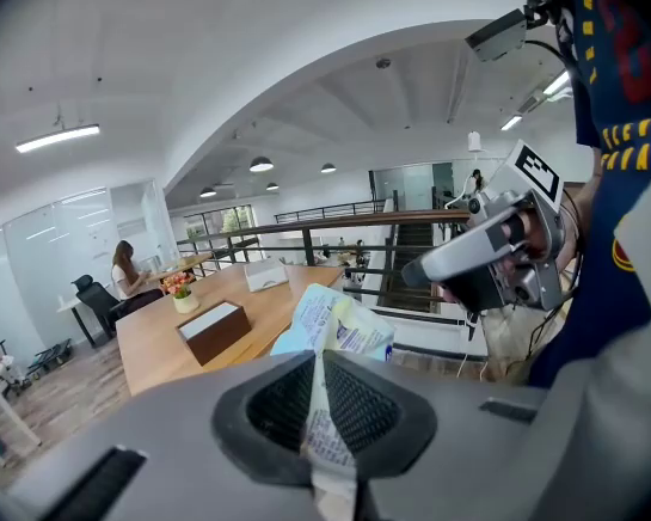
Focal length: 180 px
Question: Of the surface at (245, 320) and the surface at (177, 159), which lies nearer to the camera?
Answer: The surface at (245, 320) is nearer the lens.

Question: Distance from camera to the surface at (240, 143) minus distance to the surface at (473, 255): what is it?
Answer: Around 410 centimetres, I think.

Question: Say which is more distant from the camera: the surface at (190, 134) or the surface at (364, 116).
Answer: The surface at (364, 116) is further away.

